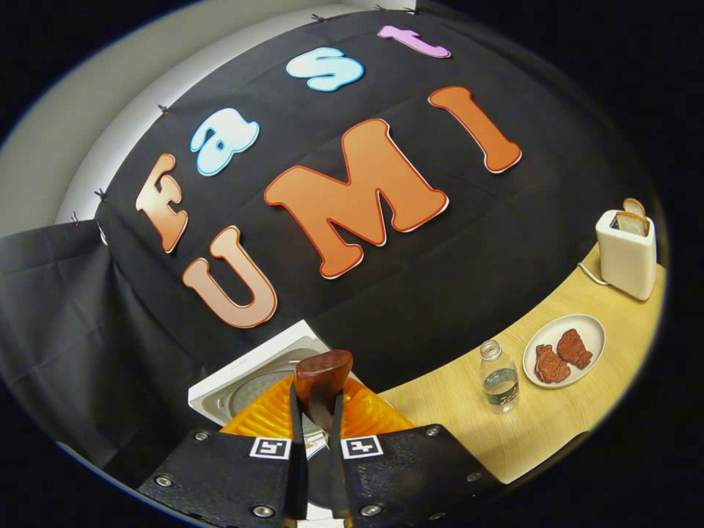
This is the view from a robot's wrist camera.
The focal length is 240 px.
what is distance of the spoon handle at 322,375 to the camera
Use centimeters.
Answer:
Approximately 9.7 cm
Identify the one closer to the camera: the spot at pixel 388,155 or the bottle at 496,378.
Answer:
The bottle at 496,378
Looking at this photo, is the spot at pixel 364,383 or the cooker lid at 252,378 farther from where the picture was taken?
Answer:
The spot at pixel 364,383
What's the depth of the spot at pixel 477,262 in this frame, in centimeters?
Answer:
Approximately 55.8 cm
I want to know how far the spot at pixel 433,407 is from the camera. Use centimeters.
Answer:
Approximately 43.8 cm
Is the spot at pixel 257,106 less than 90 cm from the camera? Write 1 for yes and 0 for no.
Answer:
1
